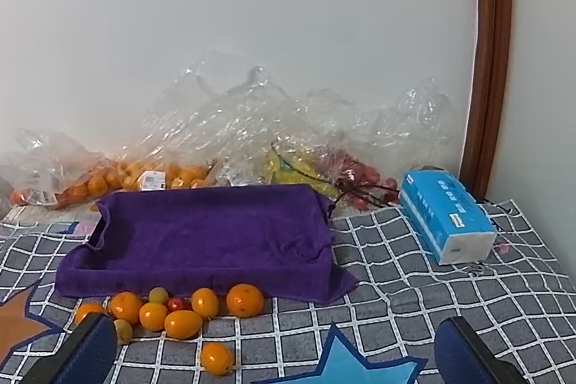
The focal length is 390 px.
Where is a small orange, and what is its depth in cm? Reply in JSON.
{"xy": [245, 300], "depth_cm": 41.8}
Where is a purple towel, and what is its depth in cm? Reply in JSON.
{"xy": [183, 241], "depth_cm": 55.0}
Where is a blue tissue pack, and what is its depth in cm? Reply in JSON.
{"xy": [450, 221], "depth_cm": 47.1}
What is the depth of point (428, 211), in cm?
50.8
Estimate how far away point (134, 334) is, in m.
0.402
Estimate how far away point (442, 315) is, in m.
0.395
